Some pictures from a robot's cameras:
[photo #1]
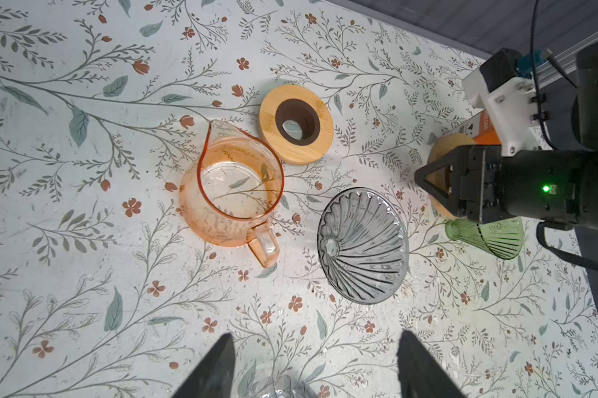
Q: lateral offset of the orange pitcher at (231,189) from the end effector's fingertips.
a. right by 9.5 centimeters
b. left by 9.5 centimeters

b

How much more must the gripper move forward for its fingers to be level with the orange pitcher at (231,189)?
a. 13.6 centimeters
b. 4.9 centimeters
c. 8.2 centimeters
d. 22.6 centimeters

d

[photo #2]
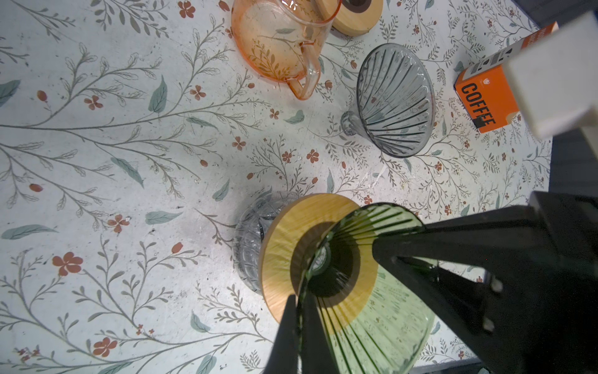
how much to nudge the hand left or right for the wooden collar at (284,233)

left by 0.9 centimeters

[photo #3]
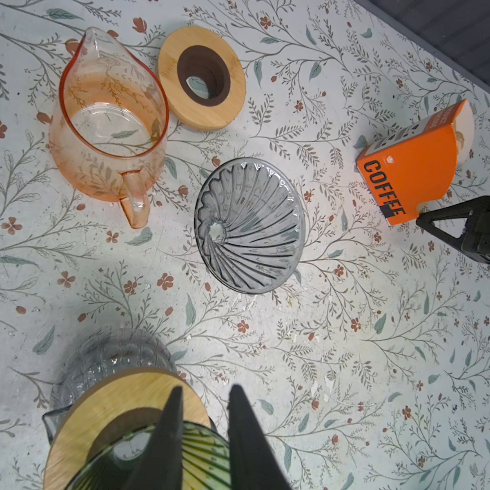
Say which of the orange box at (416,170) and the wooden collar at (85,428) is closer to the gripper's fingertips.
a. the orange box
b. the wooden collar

b

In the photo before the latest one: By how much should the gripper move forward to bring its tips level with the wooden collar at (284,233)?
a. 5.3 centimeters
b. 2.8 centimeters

a

